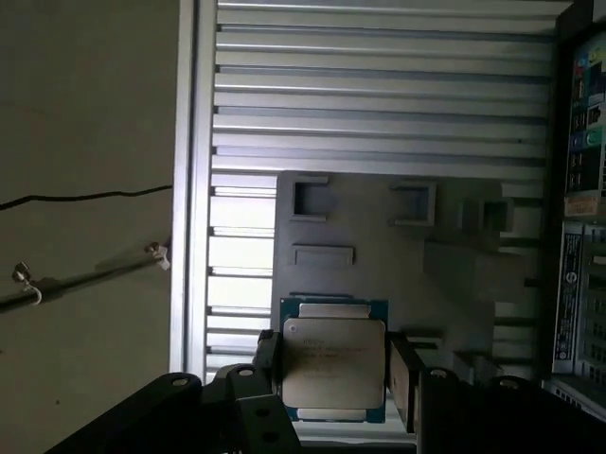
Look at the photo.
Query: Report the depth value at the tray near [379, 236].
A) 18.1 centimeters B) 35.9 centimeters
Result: B
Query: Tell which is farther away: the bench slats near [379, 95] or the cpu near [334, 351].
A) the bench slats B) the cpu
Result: A
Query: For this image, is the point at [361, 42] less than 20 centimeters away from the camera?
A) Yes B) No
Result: B
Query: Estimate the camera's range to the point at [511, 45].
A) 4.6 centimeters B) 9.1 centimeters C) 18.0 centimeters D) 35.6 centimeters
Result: D
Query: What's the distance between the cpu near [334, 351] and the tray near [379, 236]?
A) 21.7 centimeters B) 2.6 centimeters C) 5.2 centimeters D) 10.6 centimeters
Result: A
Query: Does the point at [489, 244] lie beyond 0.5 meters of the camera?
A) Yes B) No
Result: B
